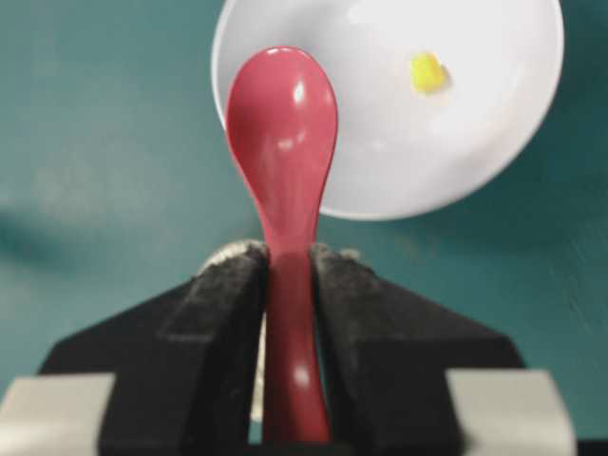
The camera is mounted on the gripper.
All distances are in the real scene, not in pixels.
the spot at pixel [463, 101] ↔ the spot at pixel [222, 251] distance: 0.144 meters
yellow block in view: Yes
